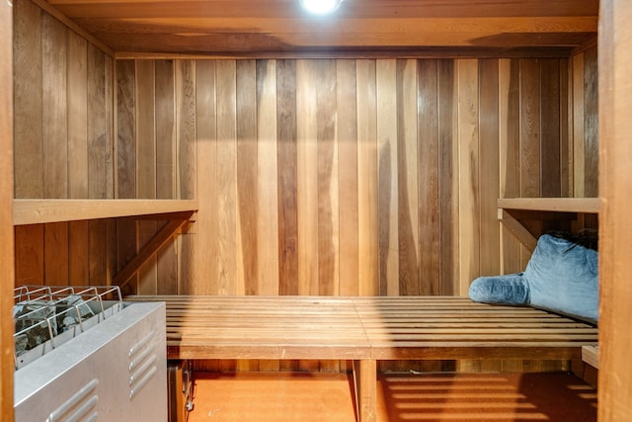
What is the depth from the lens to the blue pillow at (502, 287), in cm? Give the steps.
Edges: (468, 289), (528, 289)
Real size parallel to the image plane ≈ 26.1 cm
Apparent size = 528 − 468 = 60 px
Focal length ≈ 380 px
Distance from the camera = focal length × real size / apparent size = 380 × 26.1 / 60 = 165.3 cm
